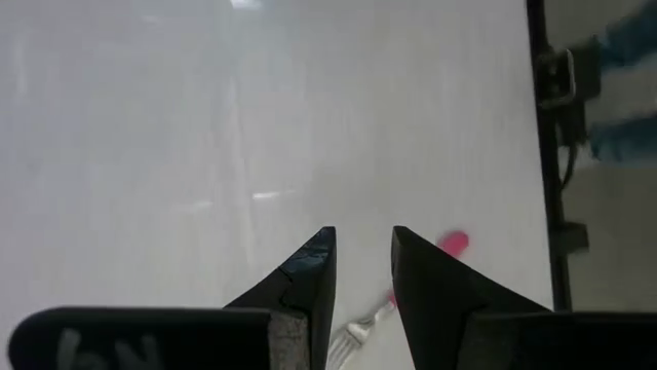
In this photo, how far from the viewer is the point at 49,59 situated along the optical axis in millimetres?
309

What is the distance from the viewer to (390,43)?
318 mm

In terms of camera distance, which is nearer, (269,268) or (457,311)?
(457,311)

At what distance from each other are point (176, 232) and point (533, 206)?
0.35 m

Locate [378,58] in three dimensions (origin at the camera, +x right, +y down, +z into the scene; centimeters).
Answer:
(4.5, -12.5, 31.8)

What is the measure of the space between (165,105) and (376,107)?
20.0 centimetres

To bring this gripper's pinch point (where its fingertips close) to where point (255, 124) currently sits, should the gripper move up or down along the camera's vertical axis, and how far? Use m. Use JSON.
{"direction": "up", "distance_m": 0.079}

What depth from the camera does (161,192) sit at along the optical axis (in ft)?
1.04

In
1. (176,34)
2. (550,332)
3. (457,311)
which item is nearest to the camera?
(550,332)

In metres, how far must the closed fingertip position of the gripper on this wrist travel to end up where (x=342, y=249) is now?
0.22

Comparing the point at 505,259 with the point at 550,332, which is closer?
the point at 550,332

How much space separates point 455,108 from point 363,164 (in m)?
0.10

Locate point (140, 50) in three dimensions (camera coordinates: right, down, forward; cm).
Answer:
(-18.1, -13.0, 31.1)

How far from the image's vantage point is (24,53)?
0.31 m

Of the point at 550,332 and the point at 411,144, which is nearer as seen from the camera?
the point at 550,332

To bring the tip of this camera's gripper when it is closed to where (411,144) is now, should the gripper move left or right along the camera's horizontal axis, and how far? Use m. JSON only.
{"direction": "right", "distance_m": 0.067}

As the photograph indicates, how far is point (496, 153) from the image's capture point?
323 mm

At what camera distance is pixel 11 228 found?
12.31 inches

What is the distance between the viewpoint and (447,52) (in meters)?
0.32

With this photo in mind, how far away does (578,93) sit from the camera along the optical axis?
27.9 centimetres

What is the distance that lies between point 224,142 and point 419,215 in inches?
7.89

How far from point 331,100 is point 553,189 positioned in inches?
9.31

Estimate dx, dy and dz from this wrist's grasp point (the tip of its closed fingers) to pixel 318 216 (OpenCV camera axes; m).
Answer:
(-0.022, 0.008, 0.212)

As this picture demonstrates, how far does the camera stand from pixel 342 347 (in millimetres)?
326

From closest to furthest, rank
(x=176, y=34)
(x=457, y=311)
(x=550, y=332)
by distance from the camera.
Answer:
1. (x=550, y=332)
2. (x=457, y=311)
3. (x=176, y=34)

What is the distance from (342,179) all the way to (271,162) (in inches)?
2.74

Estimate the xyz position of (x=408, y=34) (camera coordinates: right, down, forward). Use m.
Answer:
(0.074, -0.147, 0.318)
